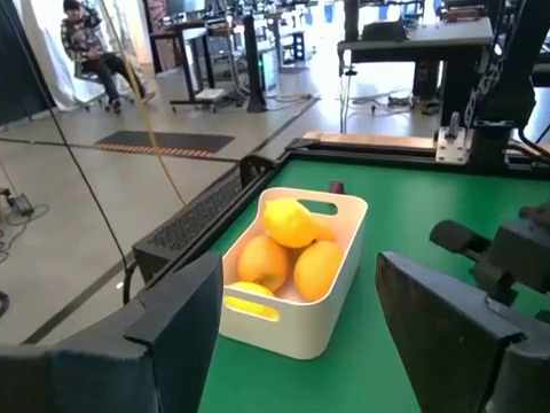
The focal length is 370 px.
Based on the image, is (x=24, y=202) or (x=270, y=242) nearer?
(x=270, y=242)

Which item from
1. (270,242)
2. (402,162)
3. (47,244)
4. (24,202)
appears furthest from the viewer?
(24,202)

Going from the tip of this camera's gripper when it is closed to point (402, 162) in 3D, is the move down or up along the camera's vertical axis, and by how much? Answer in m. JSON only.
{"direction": "up", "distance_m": 0.101}

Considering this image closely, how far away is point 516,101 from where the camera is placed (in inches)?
22.18

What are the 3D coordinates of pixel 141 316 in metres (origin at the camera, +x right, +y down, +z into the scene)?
(-0.025, 0.020, 0.068)

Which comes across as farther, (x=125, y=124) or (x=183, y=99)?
(x=183, y=99)

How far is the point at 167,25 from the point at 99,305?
10.273ft

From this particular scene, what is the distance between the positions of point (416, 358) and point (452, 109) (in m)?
1.256

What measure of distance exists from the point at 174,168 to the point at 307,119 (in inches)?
54.73

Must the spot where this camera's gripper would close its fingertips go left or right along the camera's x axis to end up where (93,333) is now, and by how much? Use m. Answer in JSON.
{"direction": "left", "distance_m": 0.039}

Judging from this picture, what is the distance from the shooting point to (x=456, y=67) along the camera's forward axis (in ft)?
3.717

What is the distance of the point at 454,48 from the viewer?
43.54 inches

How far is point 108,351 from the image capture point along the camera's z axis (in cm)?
5.6

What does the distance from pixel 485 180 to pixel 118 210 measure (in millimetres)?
2257

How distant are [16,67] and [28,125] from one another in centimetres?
68.8

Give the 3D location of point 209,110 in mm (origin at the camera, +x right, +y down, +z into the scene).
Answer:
(-745, -1080, 4195)

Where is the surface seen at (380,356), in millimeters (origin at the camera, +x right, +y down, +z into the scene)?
(100, 141, 350)

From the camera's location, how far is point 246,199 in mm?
619

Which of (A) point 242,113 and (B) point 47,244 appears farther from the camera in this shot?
(A) point 242,113

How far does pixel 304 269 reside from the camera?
39.3 centimetres

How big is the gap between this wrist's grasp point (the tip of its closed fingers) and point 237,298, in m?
0.245

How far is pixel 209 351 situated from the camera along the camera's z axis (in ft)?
0.294

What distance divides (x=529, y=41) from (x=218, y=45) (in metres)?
4.501

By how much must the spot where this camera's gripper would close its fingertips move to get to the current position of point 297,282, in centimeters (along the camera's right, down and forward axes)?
(1.6, 6.1, 28.8)

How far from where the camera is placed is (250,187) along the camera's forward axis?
2.127ft

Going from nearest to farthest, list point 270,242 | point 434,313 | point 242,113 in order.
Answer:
1. point 434,313
2. point 270,242
3. point 242,113

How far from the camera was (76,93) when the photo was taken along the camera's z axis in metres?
4.767
